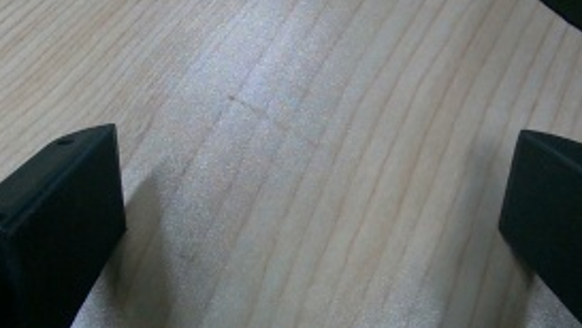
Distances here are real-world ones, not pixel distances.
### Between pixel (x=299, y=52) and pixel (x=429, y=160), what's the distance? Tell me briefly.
Around 4.3cm.

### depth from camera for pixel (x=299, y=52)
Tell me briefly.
Depth: 12.0cm.

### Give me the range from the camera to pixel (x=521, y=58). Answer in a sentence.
The camera is 12.3cm from pixel (x=521, y=58).

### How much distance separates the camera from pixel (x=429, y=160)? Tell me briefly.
About 11.0cm from the camera.

